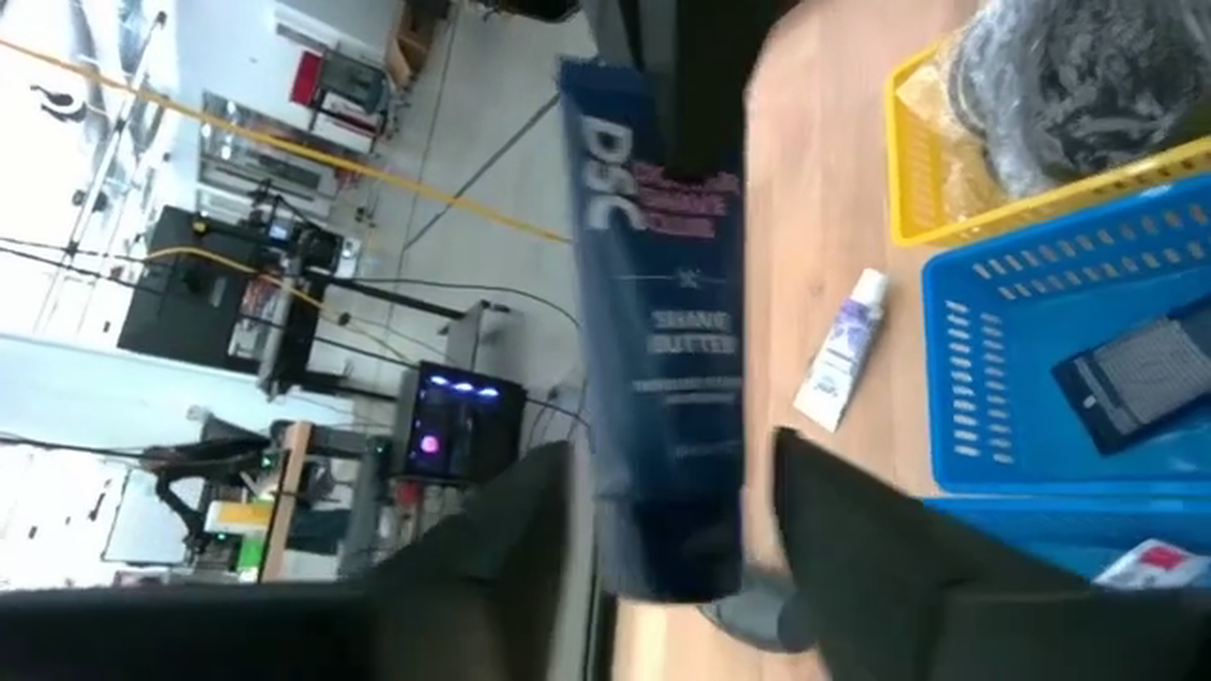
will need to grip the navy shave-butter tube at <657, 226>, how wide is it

About 3.1 centimeters.

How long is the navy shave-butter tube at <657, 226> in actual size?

Probably 9.9 centimeters.

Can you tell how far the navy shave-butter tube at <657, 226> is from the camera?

About 11.5 centimeters from the camera.

